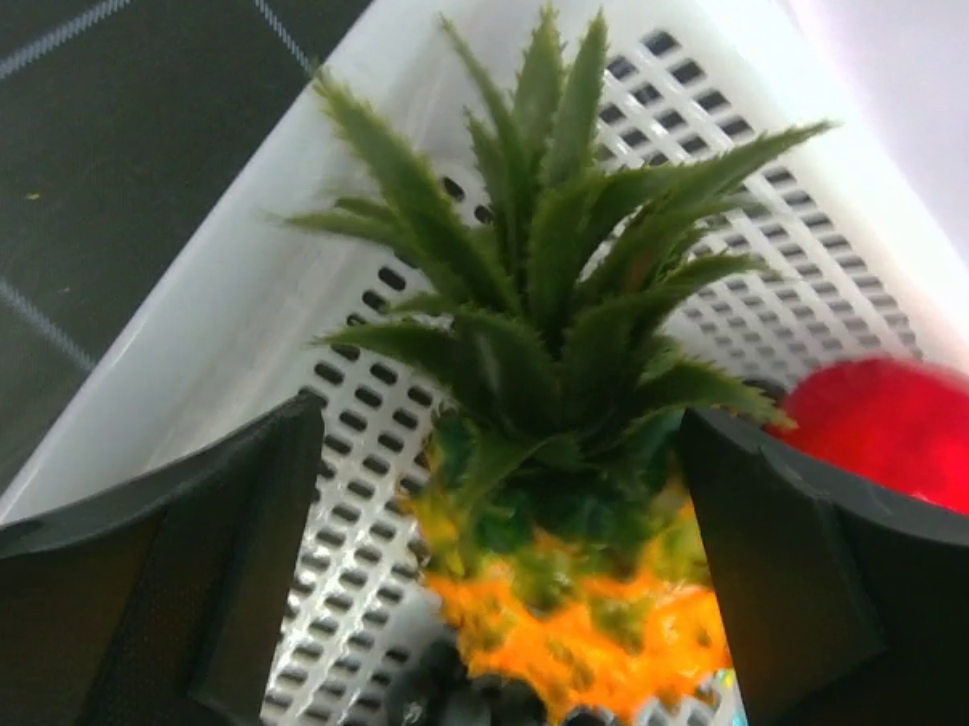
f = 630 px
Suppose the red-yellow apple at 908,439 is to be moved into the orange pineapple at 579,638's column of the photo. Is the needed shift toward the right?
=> No.
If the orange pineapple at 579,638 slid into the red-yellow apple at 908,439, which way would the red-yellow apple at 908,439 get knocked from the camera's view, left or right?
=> Right.
